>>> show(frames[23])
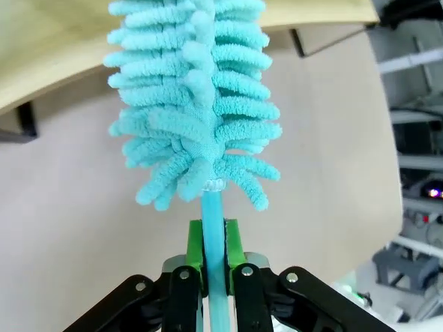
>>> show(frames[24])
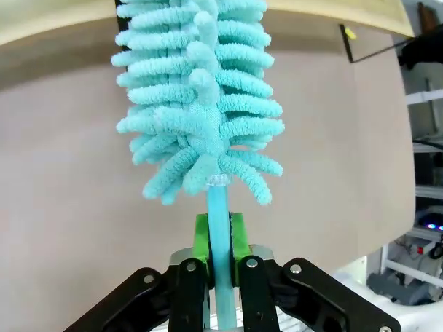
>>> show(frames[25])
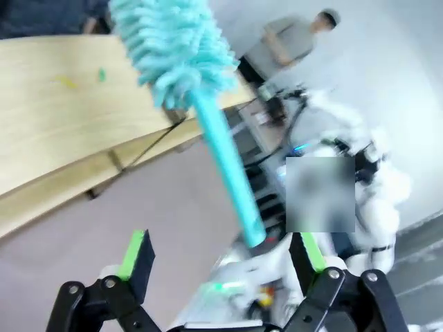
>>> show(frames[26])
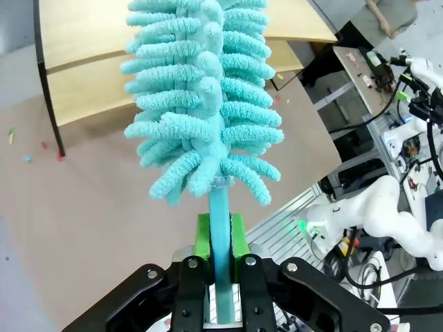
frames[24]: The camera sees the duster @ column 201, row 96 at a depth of 3.6 inches.
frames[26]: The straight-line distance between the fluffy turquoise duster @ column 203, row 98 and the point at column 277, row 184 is 30.1 inches.
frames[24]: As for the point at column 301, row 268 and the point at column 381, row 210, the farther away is the point at column 381, row 210.
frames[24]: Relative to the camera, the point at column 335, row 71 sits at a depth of 17.4 inches.
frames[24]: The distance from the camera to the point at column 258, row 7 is 3.9 inches.
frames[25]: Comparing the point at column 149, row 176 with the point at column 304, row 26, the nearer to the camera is the point at column 149, row 176.
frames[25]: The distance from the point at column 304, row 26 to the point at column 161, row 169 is 77.6 inches.
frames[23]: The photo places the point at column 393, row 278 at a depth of 65.4 inches.
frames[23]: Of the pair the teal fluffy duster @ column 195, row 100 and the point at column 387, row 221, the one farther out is the point at column 387, row 221.
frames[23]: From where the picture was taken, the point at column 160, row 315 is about 3.8 inches away.
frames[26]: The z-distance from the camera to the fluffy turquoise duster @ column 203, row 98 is 3.5 inches.
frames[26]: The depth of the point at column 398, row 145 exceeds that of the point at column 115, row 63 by 43.0 inches.
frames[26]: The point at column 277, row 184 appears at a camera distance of 32.5 inches.
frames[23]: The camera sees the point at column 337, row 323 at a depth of 3.0 inches.
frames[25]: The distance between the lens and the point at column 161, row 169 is 31.9 inches.
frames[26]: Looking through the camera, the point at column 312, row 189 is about 42.5 inches away.
